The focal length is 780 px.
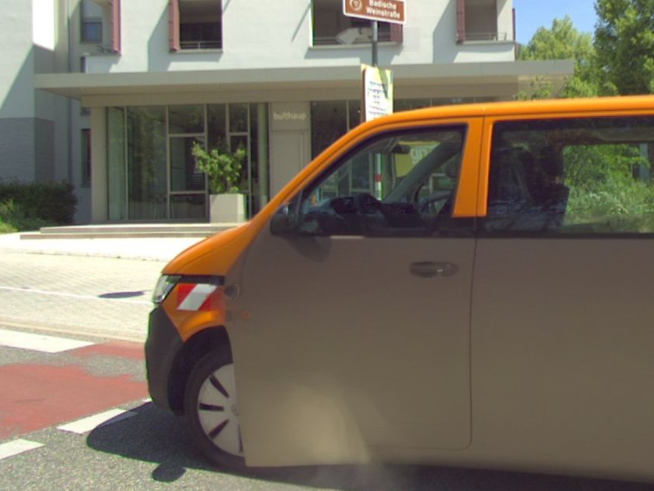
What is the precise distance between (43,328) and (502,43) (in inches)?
666

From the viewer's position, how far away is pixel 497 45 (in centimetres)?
2219

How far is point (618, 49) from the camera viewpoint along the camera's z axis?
114 ft

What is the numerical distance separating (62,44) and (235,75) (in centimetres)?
1419

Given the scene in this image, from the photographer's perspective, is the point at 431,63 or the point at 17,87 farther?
the point at 17,87

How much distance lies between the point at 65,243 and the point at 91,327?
12.9 m

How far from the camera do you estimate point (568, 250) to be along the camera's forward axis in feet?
11.1

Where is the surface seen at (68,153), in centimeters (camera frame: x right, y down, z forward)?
(-1028, -370, 3324)

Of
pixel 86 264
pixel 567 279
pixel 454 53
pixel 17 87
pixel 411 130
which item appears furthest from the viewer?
pixel 17 87

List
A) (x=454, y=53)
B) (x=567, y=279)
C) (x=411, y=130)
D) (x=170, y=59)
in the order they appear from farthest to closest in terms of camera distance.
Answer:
(x=170, y=59), (x=454, y=53), (x=411, y=130), (x=567, y=279)

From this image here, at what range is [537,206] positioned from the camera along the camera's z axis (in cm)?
370

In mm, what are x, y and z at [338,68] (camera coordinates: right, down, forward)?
(377, -5120, 23154)

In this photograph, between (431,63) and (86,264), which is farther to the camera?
(431,63)

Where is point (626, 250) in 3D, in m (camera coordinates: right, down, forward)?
(1.31, 0.03, 3.27)

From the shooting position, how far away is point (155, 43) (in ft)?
79.3

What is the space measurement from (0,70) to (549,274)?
107 ft

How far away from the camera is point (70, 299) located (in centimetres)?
1113

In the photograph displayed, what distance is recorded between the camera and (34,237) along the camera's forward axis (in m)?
23.6

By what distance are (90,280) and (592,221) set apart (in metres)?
11.1

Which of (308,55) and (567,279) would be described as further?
(308,55)

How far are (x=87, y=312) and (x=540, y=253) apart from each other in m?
7.69

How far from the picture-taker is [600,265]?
3.31 metres

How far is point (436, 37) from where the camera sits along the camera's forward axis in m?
22.6
